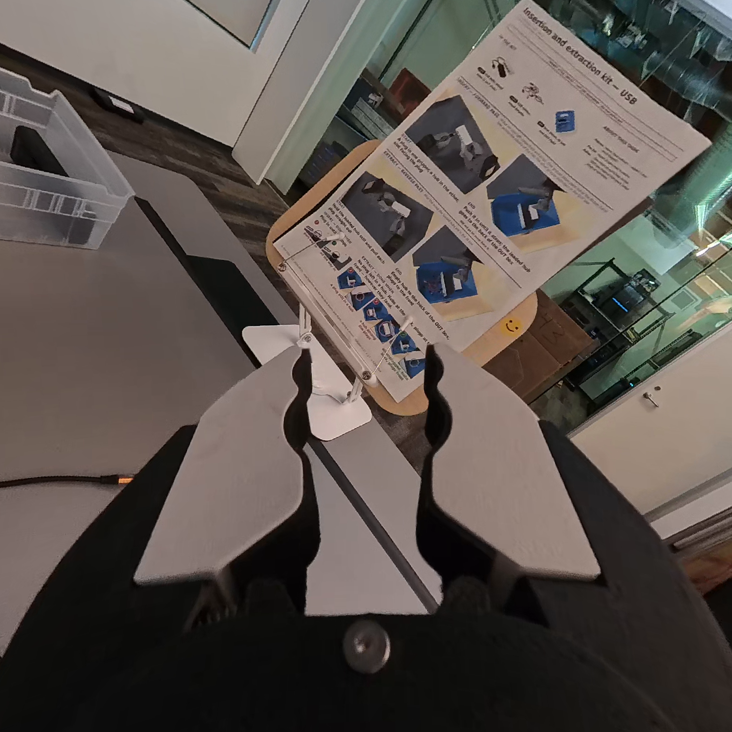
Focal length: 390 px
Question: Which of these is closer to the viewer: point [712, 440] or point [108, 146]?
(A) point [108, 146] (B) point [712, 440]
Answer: (A) point [108, 146]

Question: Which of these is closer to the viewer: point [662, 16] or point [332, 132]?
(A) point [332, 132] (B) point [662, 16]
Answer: (B) point [662, 16]

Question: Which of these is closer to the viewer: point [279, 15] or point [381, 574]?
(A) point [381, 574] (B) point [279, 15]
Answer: (A) point [381, 574]

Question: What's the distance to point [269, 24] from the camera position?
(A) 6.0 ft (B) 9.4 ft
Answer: (B) 9.4 ft

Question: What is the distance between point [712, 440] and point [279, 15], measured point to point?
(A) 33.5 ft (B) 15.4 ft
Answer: (B) 15.4 ft

